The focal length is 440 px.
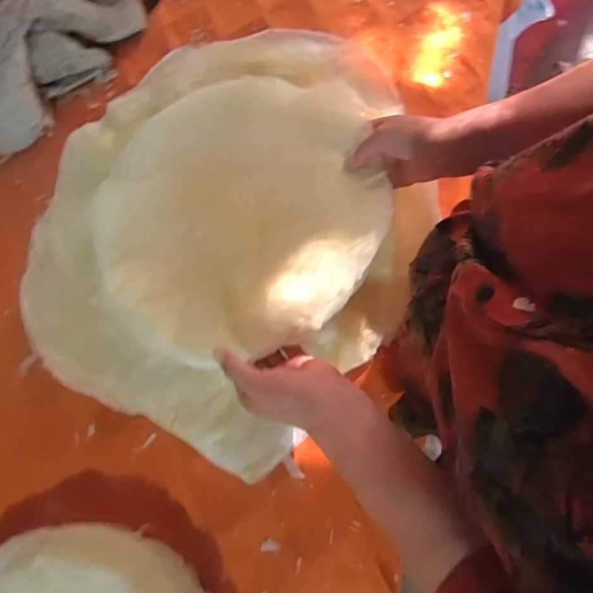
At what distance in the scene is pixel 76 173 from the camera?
0.59 metres

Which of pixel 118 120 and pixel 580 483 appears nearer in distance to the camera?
pixel 580 483

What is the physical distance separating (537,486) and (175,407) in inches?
16.48

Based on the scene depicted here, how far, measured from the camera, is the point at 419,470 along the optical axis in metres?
0.39

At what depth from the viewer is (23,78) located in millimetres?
606

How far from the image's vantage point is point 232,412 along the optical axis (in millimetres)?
547

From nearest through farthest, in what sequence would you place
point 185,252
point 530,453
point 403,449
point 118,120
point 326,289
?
1. point 530,453
2. point 403,449
3. point 326,289
4. point 185,252
5. point 118,120

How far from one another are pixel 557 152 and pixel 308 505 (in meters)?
0.45

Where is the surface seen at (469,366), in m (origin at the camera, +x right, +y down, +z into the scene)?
(0.109, 0.042, 0.286)

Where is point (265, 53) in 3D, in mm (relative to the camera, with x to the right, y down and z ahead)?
(-46, -364, 622)

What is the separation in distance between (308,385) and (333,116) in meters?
0.33

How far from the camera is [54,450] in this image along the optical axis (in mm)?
564

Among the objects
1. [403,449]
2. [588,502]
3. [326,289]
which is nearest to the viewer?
[588,502]

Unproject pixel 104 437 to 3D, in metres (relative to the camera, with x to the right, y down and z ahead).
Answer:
(-0.234, 0.166, 0.567)

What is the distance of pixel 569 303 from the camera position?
22.9cm

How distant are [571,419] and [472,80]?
1.918 ft

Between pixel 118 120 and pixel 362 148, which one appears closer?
pixel 362 148

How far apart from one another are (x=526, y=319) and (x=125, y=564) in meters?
0.48

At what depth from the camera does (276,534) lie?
541 millimetres

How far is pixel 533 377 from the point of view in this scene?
24.3 cm

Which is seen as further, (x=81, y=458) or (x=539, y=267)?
(x=81, y=458)

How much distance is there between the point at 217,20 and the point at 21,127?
34.7 centimetres

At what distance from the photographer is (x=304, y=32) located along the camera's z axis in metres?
0.63
